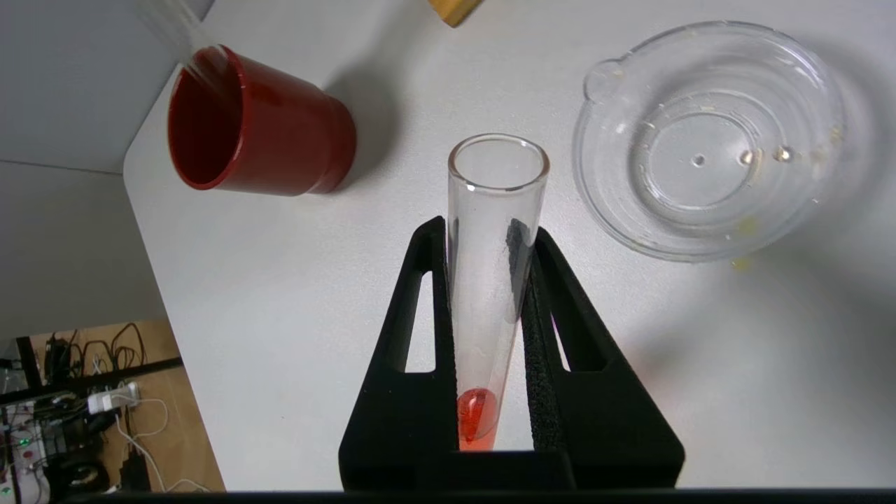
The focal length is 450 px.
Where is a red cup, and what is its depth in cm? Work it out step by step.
Pixel: (271, 148)
Edges: (169, 115), (354, 128)
Apparent span = √((354 - 169)² + (128 - 115)²) = 185 px
True span ≈ 11.4 cm
Distance from the camera = focal length × true span / apparent span = 450 × 11.4 / 185 = 27.7 cm
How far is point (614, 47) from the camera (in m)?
0.226
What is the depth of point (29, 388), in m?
1.378
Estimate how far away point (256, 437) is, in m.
0.381
